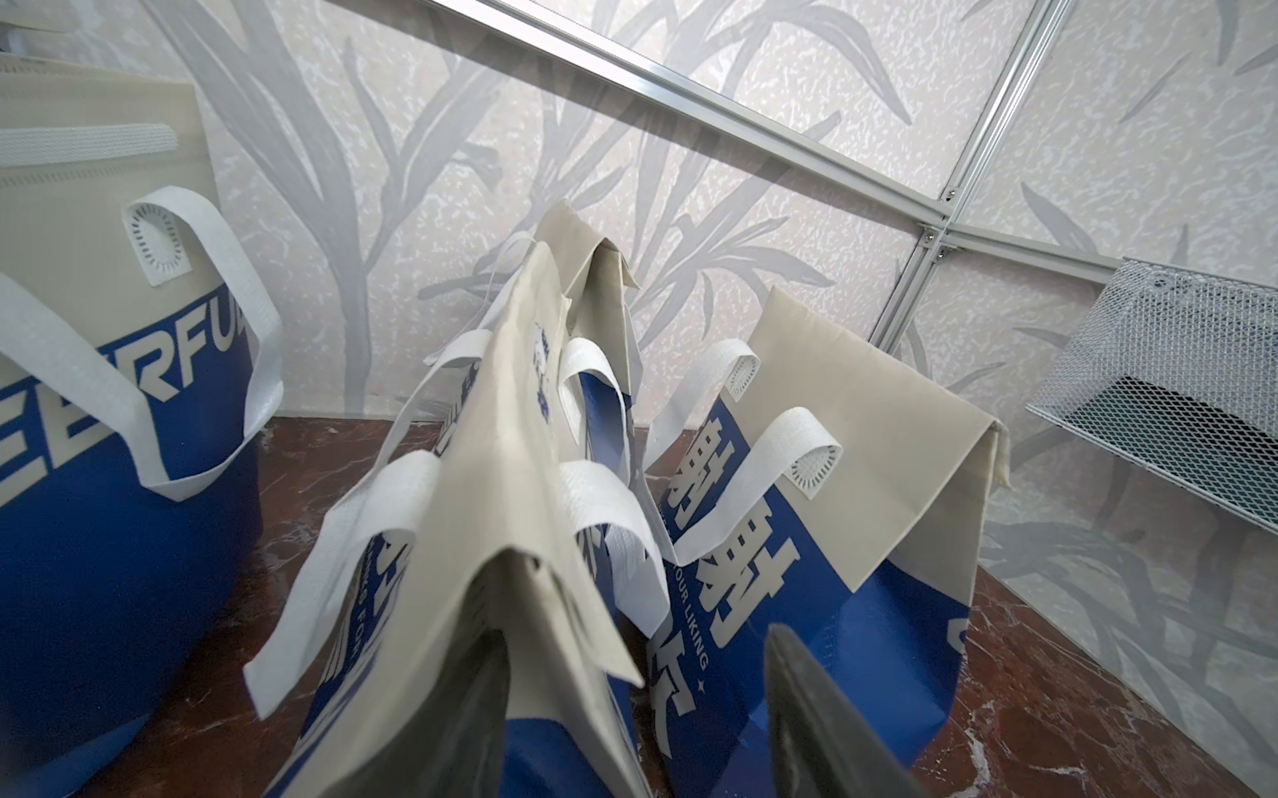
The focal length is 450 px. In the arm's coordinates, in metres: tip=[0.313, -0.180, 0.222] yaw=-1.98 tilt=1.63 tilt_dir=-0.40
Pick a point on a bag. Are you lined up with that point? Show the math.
Bag: pixel (140, 400)
Where the gripper would land if lowered vertically: below the image
Error right in the image ≈ -0.180 m
Error up in the image ≈ 0.084 m
Image right, in the arm's axes = (cos(yaw), sin(yaw)) = (cos(-1.98), sin(-1.98)) = (-0.398, -0.917)
Image up, in the arm's axes = (-sin(yaw), cos(yaw)) = (0.917, -0.398)
Move = error right × image right + error up × image up = -0.180 × (-0.398, -0.917) + 0.084 × (0.917, -0.398) = (0.149, 0.132) m
Goal = tip + move = (0.313, -0.180) + (0.149, 0.132) = (0.462, -0.048) m
Length of the move = √(0.149² + 0.132²) = 0.199 m
Lined up (within 0.02 m)? 0.199 ≥ 0.02, so no
